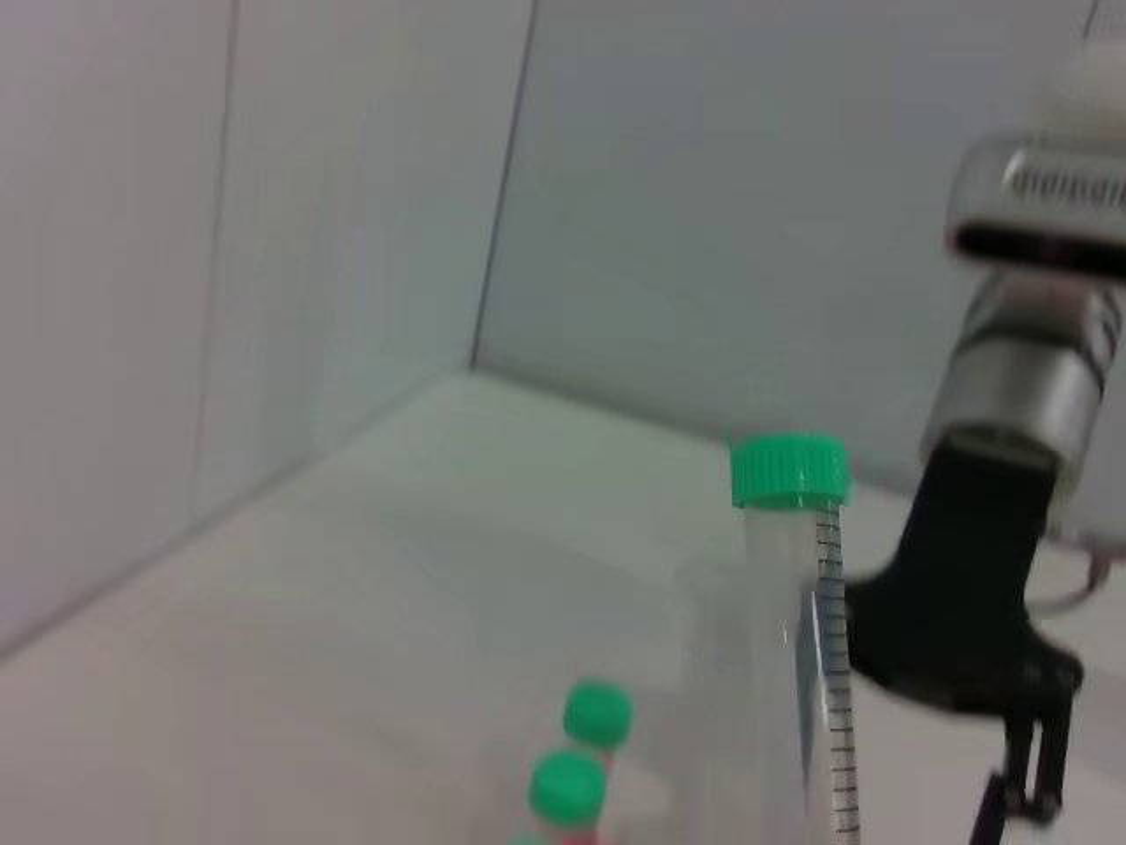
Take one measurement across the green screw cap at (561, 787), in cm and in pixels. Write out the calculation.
Actual span ≈ 2.0 cm
Edges: (531, 780), (603, 798)
Apparent span = √((603 − 531)² + (798 − 780)²) = 74 px
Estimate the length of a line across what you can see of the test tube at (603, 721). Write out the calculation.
Actual span ≈ 2.1 cm
Edges: (567, 700), (627, 736)
Apparent span = √((627 − 567)² + (736 − 700)²) = 70 px
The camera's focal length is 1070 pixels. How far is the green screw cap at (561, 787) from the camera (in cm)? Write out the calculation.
Depth = focal length × actual span ÷ apparent span = 1070 × 2.0 ÷ 74 = 28.9 cm
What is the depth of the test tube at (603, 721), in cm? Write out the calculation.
Depth = focal length × actual span ÷ apparent span = 1070 × 2.1 ÷ 70 = 32.1 cm
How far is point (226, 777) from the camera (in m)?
0.436
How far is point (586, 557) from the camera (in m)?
0.665
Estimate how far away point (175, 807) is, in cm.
41.7
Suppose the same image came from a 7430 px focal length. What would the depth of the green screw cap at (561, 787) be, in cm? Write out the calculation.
Depth = focal length × actual span ÷ apparent span = 7430 × 2.0 ÷ 74 = 200.8 cm
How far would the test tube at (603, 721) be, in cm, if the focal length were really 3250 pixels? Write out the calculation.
Depth = focal length × actual span ÷ apparent span = 3250 × 2.1 ÷ 70 = 97.5 cm
